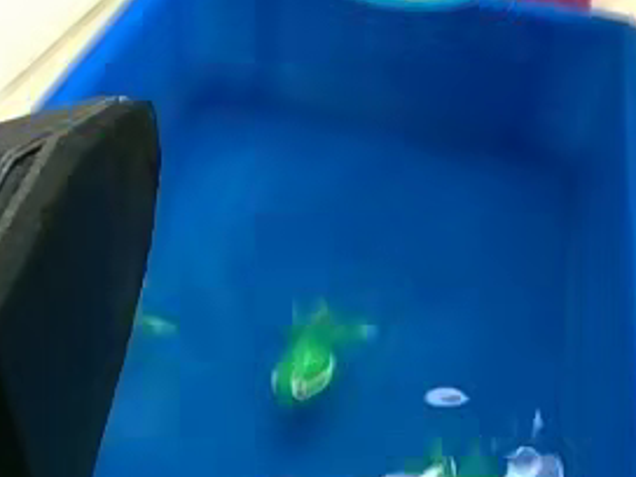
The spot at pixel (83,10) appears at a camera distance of 0.465 m.
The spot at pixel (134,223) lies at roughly 0.092 m from the camera.
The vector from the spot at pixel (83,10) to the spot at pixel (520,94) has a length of 0.234 m.
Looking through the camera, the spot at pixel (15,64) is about 0.426 m away.
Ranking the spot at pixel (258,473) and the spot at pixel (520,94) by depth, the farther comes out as the spot at pixel (520,94).
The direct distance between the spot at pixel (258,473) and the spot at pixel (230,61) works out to 0.185 m.
